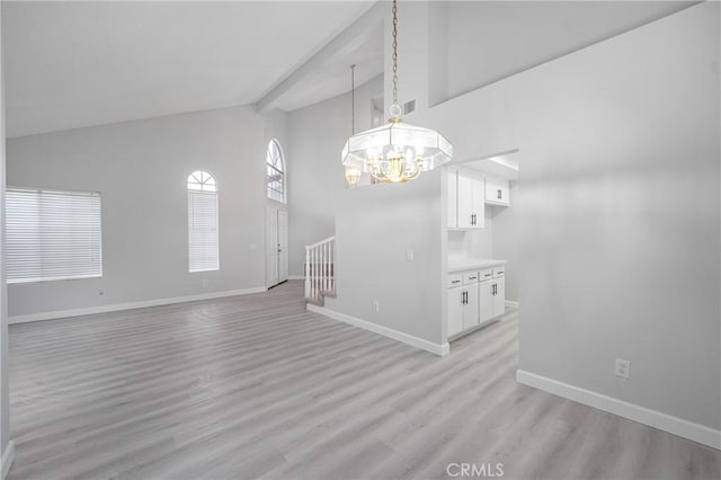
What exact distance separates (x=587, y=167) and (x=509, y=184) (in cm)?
322

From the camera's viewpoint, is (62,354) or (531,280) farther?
(62,354)

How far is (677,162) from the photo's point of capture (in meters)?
2.10

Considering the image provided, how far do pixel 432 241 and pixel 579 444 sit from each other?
85.7 inches

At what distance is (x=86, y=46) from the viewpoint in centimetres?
310

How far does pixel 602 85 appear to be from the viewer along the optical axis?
7.93 ft

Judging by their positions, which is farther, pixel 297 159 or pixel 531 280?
pixel 297 159

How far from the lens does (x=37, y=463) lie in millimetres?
1880

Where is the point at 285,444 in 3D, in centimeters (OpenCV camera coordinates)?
(-48, 130, 204)

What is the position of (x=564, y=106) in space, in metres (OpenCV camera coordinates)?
(1.67, -1.09, 2.62)

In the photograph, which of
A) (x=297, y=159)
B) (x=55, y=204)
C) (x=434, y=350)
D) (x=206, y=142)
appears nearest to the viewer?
(x=434, y=350)

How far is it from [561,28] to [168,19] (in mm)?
3814

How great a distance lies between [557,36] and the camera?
2.98 m

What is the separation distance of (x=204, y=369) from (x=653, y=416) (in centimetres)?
373

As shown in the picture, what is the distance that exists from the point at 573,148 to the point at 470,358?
2.27m

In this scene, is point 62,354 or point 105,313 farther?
point 105,313

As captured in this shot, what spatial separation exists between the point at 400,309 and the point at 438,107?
8.01 feet

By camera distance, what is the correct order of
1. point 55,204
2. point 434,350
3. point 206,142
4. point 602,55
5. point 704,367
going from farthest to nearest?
point 206,142 > point 55,204 > point 434,350 > point 602,55 > point 704,367

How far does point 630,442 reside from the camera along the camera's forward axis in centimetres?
205

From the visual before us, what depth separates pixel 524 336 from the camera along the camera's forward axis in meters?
2.88

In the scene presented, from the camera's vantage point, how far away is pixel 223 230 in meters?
7.14

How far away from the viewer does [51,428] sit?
7.31 ft

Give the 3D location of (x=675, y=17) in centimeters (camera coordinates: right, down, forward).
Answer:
(206, -146, 210)
